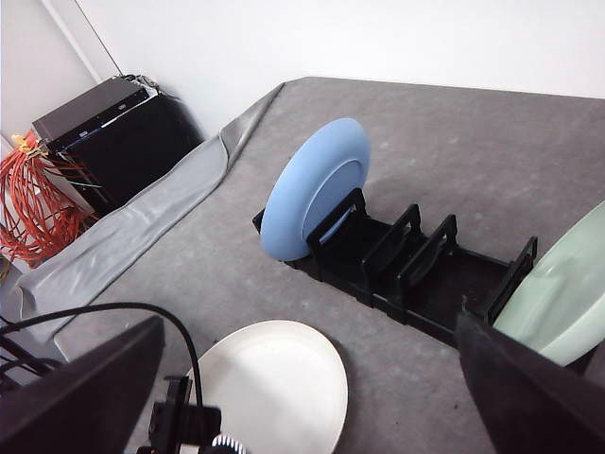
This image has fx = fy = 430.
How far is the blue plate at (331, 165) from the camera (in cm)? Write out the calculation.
True size ≈ 18.5 cm
Opposite edges: (264, 249), (362, 127)
Size in pixels = √((362 - 264)² + (249 - 127)²) = 156 px
Distance = focal length · true size / size in pixels = 430 · 18.5 / 156 = 51.0 cm
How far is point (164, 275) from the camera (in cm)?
68.6
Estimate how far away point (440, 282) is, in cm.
49.5
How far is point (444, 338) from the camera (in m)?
0.442
